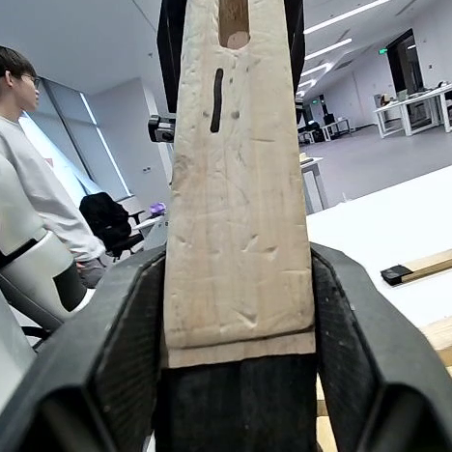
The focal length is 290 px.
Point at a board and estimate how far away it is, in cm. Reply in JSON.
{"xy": [238, 287], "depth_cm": 7.6}
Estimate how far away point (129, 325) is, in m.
0.062
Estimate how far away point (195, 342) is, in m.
0.073
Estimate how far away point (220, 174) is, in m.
0.084
